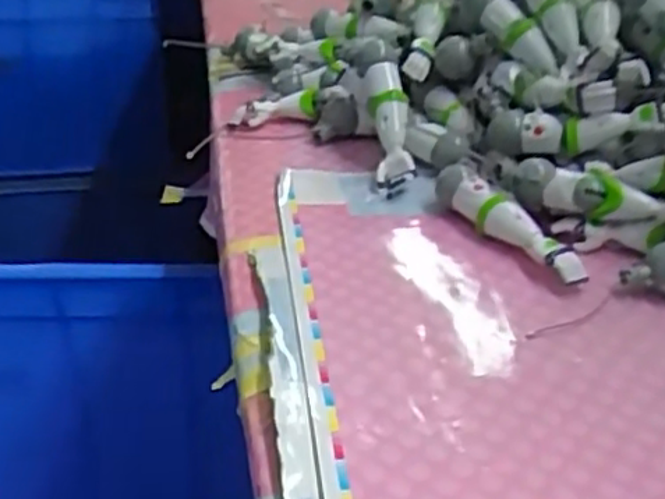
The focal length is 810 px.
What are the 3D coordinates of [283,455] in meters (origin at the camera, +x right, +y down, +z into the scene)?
(-0.025, 0.106, 0.420)

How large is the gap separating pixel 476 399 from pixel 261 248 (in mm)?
201

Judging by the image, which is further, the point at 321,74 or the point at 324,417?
the point at 321,74

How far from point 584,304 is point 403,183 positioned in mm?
187

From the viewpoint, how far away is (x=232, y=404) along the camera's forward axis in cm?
84.1

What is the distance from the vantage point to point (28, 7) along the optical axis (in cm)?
130.8

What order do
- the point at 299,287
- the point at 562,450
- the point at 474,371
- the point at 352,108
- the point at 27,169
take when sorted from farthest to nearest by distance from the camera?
1. the point at 27,169
2. the point at 352,108
3. the point at 299,287
4. the point at 474,371
5. the point at 562,450

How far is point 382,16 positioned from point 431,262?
1.073 ft

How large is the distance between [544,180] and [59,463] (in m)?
0.59

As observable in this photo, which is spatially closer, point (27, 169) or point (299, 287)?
point (299, 287)

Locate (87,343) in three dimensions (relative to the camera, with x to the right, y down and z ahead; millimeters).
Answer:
(-235, 90, 788)

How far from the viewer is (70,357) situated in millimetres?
800

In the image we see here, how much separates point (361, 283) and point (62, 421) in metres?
0.45

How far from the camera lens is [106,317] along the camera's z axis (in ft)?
2.52

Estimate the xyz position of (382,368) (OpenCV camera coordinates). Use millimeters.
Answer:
(30, 70, 479)

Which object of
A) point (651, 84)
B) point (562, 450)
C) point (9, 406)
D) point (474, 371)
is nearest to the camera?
point (562, 450)

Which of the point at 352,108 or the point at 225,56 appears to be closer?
the point at 352,108

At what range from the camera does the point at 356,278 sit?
21.85 inches

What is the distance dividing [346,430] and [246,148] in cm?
35.5

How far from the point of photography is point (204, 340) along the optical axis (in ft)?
2.61

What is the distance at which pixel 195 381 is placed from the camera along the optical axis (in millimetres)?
827

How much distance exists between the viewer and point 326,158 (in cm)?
71.9

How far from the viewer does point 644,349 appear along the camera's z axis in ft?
1.62
